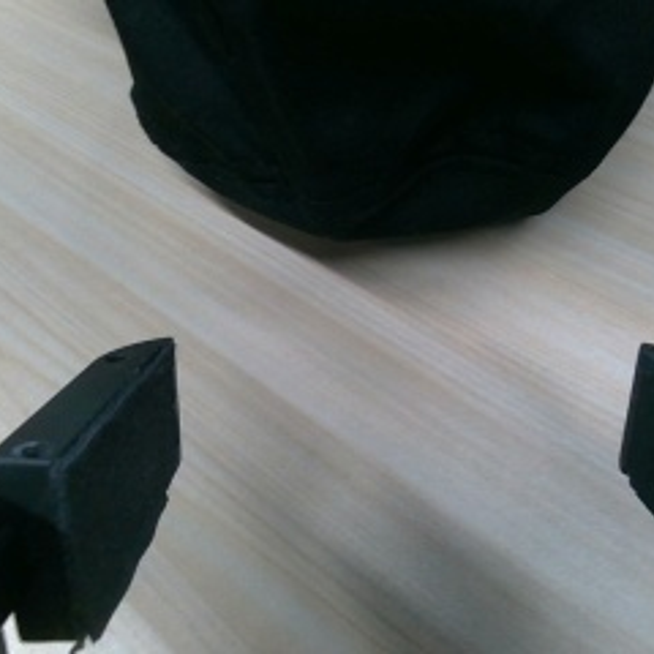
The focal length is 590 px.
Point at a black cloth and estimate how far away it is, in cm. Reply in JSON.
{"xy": [377, 115], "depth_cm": 13.6}
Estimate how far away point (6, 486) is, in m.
0.063
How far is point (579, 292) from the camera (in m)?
0.169
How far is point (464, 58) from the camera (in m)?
0.132
